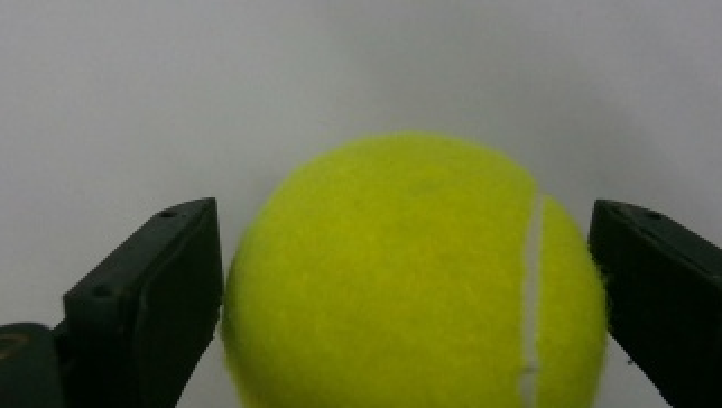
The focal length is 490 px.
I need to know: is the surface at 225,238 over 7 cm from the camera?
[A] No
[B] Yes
B
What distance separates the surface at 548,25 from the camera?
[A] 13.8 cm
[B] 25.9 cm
A
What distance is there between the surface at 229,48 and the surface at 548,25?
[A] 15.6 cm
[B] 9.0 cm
B
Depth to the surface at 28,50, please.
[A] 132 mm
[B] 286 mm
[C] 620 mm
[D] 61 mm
A
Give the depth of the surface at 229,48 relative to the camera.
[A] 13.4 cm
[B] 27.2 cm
A
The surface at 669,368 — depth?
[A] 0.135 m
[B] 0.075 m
B
